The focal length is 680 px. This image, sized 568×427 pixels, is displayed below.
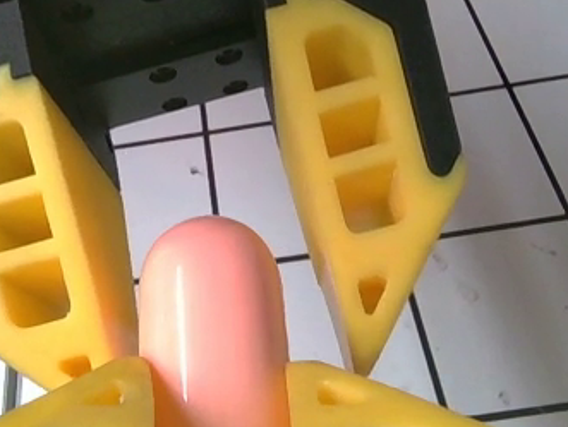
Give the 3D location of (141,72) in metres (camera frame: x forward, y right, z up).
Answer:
(0.141, -0.031, 0.030)

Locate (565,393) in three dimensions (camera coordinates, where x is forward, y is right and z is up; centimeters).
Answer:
(35.6, 13.6, -8.7)

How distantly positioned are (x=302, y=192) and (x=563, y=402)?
287mm

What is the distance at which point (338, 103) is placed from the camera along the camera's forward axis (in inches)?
4.31

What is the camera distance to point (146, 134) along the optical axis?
17.64 inches

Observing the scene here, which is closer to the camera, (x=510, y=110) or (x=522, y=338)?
(x=522, y=338)

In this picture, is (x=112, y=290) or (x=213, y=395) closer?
(x=213, y=395)

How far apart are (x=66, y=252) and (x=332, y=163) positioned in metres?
0.045

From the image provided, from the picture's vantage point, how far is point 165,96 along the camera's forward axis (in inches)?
5.98

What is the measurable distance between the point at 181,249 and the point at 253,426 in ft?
0.078

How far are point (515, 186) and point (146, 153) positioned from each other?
228mm

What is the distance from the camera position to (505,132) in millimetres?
436

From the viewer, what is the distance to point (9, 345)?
0.107 metres

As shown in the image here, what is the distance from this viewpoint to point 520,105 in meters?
0.447

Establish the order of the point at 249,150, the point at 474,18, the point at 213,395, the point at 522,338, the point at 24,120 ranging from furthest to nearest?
1. the point at 474,18
2. the point at 249,150
3. the point at 522,338
4. the point at 24,120
5. the point at 213,395

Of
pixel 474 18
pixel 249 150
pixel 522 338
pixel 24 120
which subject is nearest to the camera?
pixel 24 120

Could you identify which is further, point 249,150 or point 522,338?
point 249,150

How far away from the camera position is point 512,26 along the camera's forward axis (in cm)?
48.2

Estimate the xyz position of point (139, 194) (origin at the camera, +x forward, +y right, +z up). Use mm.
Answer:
(422, -91, 12)

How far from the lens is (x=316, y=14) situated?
110mm

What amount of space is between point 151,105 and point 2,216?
0.179 feet

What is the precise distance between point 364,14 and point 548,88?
0.380 metres

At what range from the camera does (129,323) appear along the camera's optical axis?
0.378 ft
